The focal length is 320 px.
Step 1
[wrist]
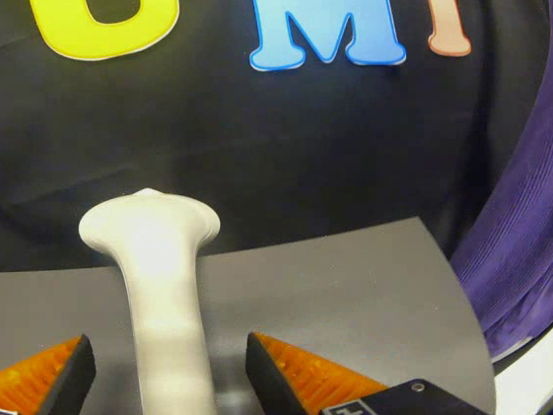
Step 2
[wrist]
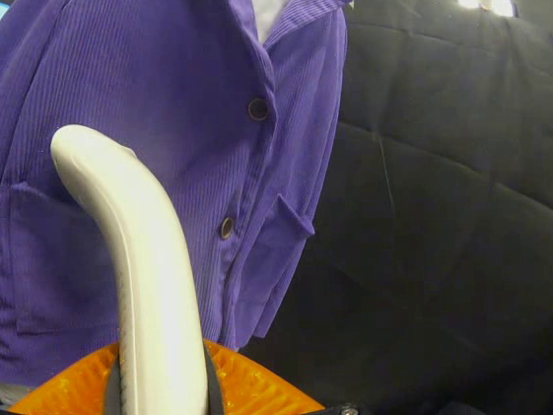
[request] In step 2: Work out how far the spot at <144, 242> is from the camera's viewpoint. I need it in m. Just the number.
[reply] 0.118
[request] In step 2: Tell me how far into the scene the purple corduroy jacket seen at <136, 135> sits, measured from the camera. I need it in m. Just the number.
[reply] 0.215
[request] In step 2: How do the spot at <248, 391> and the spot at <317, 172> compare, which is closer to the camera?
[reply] spot at <248, 391>
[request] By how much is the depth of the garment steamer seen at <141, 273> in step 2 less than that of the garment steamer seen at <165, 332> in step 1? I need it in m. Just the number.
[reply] 0.043
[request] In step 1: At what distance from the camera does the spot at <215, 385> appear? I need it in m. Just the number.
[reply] 0.174
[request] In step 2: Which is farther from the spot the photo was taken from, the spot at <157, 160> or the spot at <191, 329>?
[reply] spot at <157, 160>
